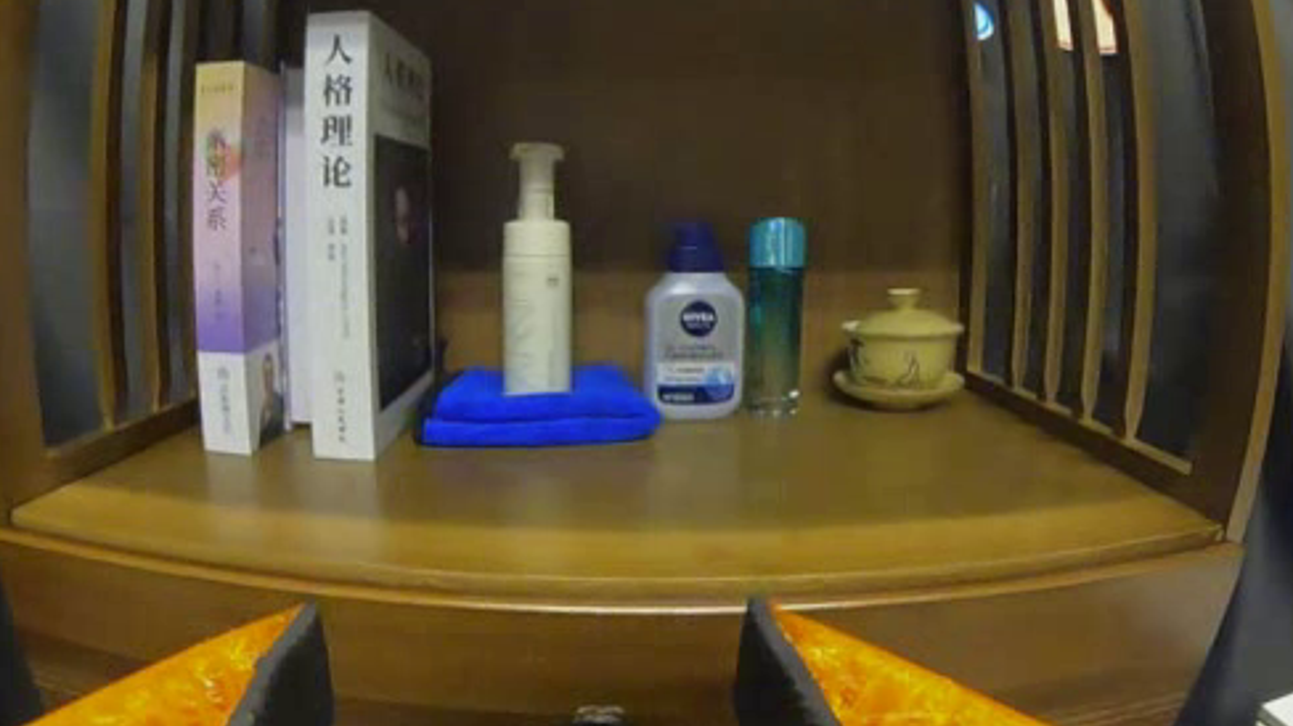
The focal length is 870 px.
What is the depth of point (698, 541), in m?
0.337
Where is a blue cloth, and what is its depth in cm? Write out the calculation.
Position in the image: (602, 412)
Opposite edges: (424, 412), (646, 401)
Size in pixels = √((646 − 424)² + (412 − 401)²) = 222 px
Physical size ≈ 12.7 cm
Distance from the camera = focal length × physical size / size in pixels = 870 × 12.7 / 222 = 49.8 cm
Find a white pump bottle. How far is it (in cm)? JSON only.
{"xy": [533, 234], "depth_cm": 54.2}
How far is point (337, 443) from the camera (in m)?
0.451
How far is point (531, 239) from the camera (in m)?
0.542
